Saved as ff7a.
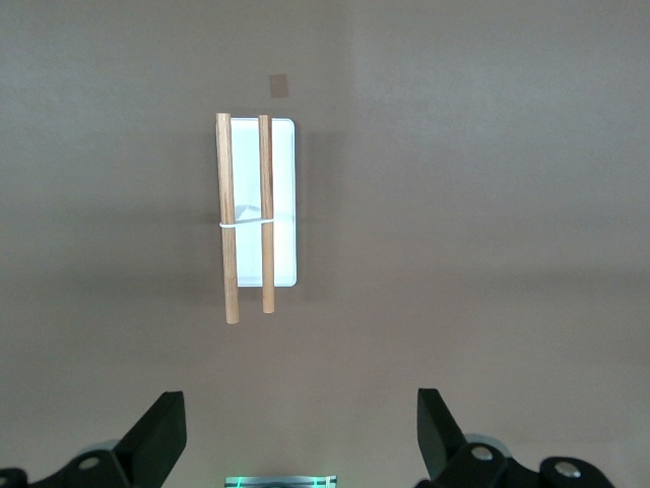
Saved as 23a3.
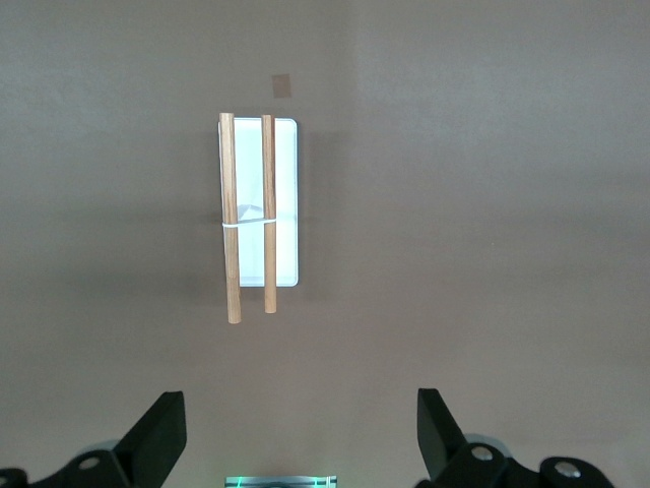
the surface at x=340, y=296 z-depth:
24.2 inches.
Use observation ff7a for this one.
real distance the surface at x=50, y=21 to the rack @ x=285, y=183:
14.1 inches.
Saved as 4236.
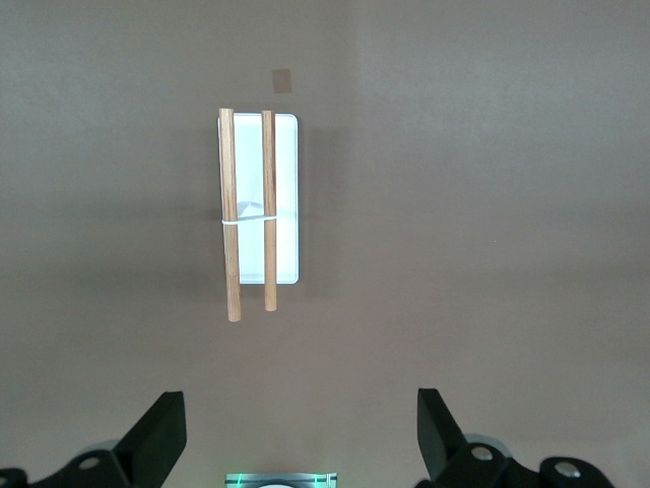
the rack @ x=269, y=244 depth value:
18.6 inches.
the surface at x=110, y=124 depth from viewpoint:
20.8 inches.
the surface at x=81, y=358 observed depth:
24.2 inches.
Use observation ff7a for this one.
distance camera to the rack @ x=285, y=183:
22.0 inches.
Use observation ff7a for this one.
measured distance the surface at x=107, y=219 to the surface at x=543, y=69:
25.8 inches.
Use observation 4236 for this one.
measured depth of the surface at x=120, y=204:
21.9 inches.
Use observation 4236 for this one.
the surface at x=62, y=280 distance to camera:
22.9 inches.
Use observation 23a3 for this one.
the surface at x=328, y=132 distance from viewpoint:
21.7 inches.
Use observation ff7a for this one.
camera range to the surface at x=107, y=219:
22.2 inches.
